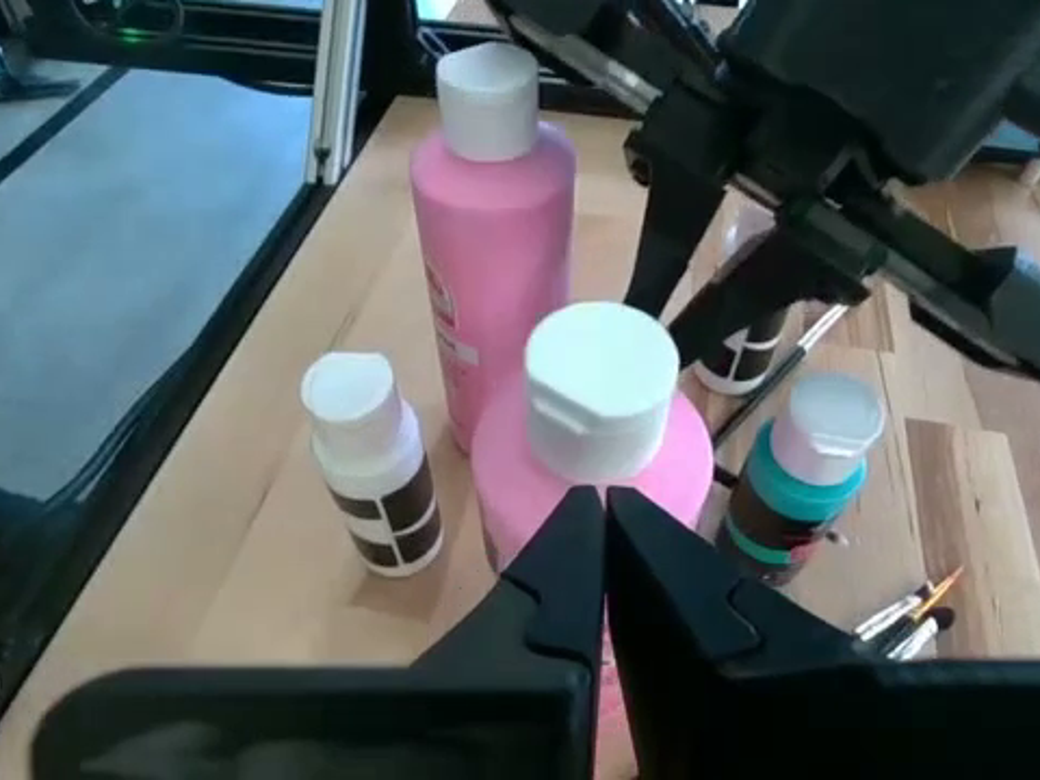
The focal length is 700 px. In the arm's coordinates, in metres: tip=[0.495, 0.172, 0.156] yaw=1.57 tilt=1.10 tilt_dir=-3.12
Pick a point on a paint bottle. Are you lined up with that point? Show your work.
Paint bottle: at (365, 443)
Going straight down, the gripper lands at: (597, 778)
Offset right in the image ≈ -0.066 m
Offset up in the image ≈ 0.068 m
Image right, in the arm's axes = (cos(yaw), sin(yaw)) = (cos(1.57), sin(1.57)) = (0.001, 1.000)
Image up, in the arm's axes = (-sin(yaw), cos(yaw)) = (-1.000, 0.001)
Move = offset right · image right + offset up · image up = -0.066 · (0.001, 1.000) + 0.068 · (-1.000, 0.001) = (-0.068, -0.066) m
Goal = tip + move = (0.495, 0.172) + (-0.068, -0.066) = (0.427, 0.106) m
Distance to move = √((-0.068)² + (-0.066)²) = 0.095 m
Lined up (within 0.02 m)? 0.095 ≥ 0.02, so no
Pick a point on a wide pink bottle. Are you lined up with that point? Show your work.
Wide pink bottle: at (495, 161)
Going straight down, the gripper lands at: (597, 778)
Offset right in the image ≈ -0.025 m
Offset up in the image ≈ 0.121 m
Image right, in the arm's axes = (cos(yaw), sin(yaw)) = (cos(1.57), sin(1.57)) = (0.001, 1.000)
Image up, in the arm's axes = (-sin(yaw), cos(yaw)) = (-1.000, 0.001)
Move = offset right · image right + offset up · image up = -0.025 · (0.001, 1.000) + 0.121 · (-1.000, 0.001) = (-0.121, -0.025) m
Goal = tip + move = (0.495, 0.172) + (-0.121, -0.025) = (0.374, 0.147) m
Distance to move = √((-0.121)² + (-0.025)²) = 0.124 m
Lined up (within 0.02 m)? 0.124 ≥ 0.02, so no
